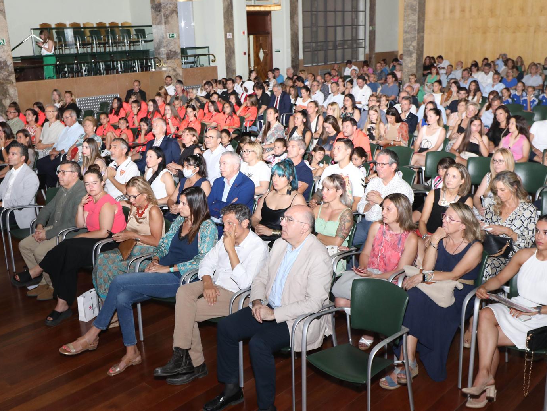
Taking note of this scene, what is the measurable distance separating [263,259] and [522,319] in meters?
1.60

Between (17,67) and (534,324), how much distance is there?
12353 millimetres

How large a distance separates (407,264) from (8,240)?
14.9ft

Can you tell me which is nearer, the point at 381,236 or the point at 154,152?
the point at 381,236

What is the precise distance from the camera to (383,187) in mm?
4875

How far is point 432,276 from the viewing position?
140 inches

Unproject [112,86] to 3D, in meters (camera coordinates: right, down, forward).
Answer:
(-4.09, -3.03, 14.53)

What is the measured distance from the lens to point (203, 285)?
12.3ft

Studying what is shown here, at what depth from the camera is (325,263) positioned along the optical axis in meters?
3.36

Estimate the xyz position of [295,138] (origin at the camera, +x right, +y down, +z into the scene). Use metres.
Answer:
(0.23, -0.72, 6.14)

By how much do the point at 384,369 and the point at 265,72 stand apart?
16.2 meters

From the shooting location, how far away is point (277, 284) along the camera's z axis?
352 centimetres

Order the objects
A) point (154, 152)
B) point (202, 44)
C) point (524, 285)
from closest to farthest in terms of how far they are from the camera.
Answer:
point (524, 285), point (154, 152), point (202, 44)

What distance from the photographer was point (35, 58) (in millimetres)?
13248

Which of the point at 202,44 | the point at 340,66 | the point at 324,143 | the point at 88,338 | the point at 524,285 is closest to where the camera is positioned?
the point at 524,285

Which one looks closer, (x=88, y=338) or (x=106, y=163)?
(x=88, y=338)

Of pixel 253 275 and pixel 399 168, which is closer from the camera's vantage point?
pixel 253 275

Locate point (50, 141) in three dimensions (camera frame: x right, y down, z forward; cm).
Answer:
(-326, -94, 840)

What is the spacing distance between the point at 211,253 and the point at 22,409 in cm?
147

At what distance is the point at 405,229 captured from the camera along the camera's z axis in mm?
3885

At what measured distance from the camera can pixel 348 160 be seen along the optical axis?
5247 mm

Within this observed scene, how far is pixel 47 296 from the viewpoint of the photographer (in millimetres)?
4891

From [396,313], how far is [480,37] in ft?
62.7
